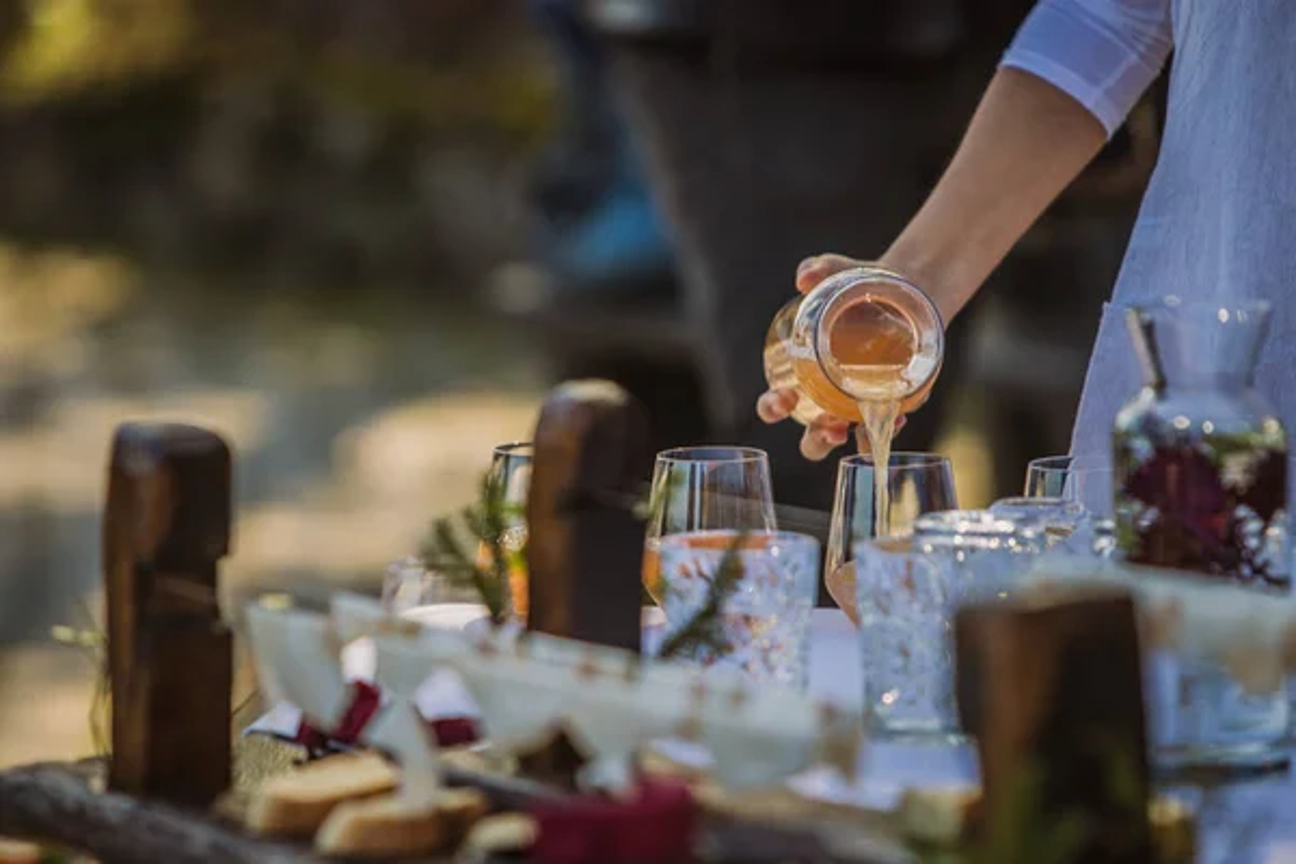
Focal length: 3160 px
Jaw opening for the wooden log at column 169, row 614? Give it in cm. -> Close to 5.2 centimeters.
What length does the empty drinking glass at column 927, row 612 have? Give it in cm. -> It's 12.1 centimeters long.
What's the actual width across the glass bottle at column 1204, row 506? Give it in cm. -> Around 8.1 centimeters across.
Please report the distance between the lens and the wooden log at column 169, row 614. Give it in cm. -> 151.1 centimeters.
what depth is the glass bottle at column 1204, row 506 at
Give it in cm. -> The camera is 151.8 centimeters from the glass bottle at column 1204, row 506.
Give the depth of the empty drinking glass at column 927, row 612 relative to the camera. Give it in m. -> Looks like 1.572 meters.
